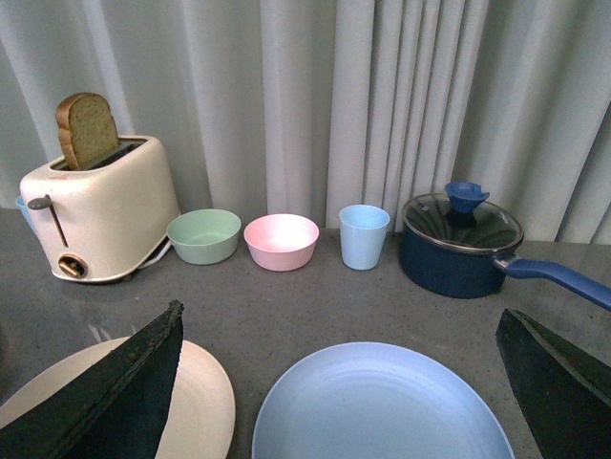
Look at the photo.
Work out how far the surface at (294, 402) is from the surface at (411, 14). A rough figure will do. -> 48 cm
What's the camera's distance to the dark blue lidded pot at (458, 249)? A rough figure will do. -> 49 cm
what is distance between the surface at (466, 440) and the surface at (493, 283)
A rough figure will do. -> 24 cm
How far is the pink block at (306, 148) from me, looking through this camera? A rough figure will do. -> I can't tell, because I don't see any pink block.
